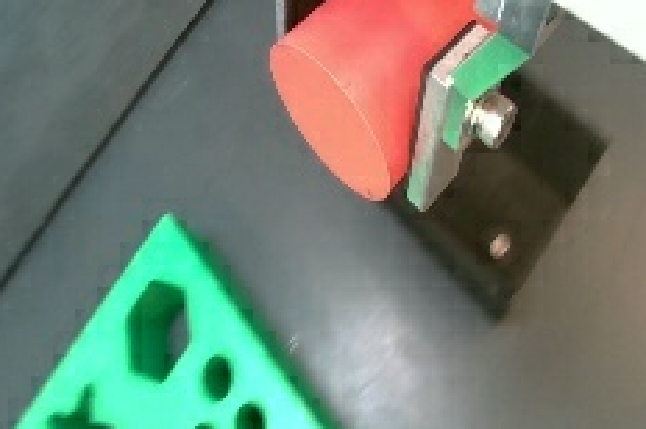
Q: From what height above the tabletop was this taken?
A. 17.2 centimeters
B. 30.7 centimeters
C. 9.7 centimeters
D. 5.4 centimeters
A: B.
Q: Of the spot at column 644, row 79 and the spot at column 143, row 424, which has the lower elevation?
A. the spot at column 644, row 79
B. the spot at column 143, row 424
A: A.
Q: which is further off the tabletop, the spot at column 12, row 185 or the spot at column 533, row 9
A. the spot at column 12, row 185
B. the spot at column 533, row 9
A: B.
